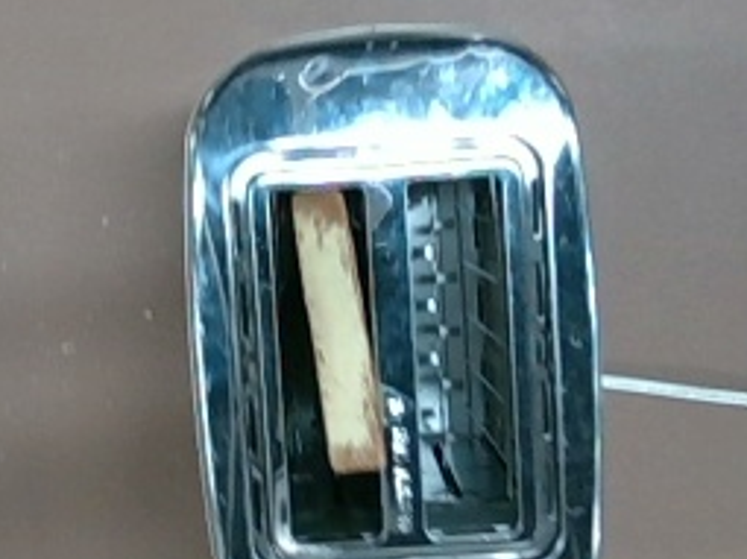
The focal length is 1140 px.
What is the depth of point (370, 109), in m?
0.421
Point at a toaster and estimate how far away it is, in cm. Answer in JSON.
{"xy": [394, 361], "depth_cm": 43.3}
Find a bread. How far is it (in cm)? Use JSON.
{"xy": [341, 326], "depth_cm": 43.7}
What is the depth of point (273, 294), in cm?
43.2
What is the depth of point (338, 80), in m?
0.421
